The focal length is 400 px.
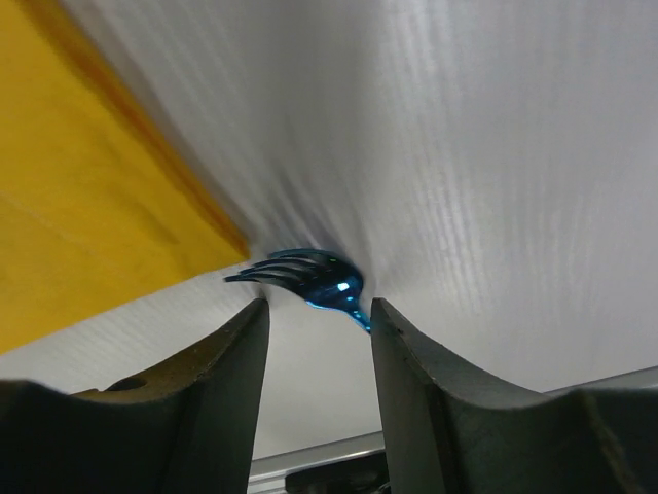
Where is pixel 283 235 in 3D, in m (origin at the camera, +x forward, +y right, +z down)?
(0.126, -0.014, -0.005)

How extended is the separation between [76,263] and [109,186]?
0.035 metres

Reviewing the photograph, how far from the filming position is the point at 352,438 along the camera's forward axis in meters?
0.272

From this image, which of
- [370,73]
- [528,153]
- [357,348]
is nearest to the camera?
[370,73]

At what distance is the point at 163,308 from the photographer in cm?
14.6

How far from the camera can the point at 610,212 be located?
135 mm

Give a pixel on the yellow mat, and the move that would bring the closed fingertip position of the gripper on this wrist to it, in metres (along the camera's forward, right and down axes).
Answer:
[93, 206], offset (-0.040, -0.061, -0.032)

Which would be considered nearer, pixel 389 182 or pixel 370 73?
pixel 370 73

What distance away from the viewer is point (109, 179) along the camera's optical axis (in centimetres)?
10.4

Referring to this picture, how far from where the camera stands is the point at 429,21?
0.281 ft

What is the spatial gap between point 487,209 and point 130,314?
0.427 feet

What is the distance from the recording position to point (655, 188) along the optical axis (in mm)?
129

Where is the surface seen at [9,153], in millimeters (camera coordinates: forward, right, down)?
(95, -76, -23)

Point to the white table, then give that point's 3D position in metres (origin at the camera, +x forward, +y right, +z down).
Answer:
(494,154), at (0.113, 0.047, -0.027)

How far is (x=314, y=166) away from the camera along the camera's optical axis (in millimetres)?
109

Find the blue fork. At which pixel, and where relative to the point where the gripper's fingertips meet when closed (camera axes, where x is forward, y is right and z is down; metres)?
(327,286), offset (-0.010, 0.003, -0.008)

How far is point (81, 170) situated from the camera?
101 millimetres

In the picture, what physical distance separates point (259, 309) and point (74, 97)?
7.4 centimetres

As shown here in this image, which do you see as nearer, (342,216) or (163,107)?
(163,107)

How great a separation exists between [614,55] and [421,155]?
50 mm
